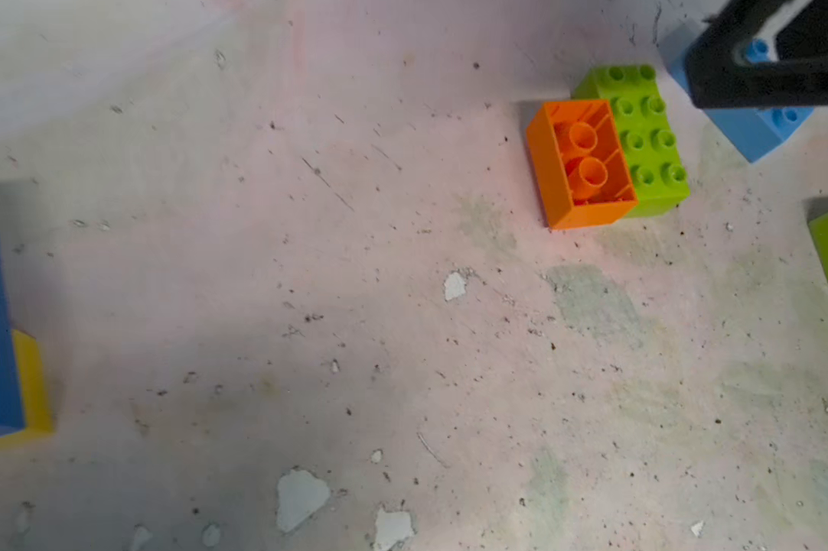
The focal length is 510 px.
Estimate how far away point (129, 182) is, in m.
0.203
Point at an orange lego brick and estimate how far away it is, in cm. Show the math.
Pixel: (581, 170)
Opposite edges: (535, 175), (622, 151)
Apparent size = √((622 - 535)² + (175 - 151)²) = 90 px
True size ≈ 3.9 cm
Distance = focal length × true size / apparent size = 510 × 3.9 / 90 = 22.1 cm
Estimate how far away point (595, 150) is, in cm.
23.2
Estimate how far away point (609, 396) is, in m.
0.218
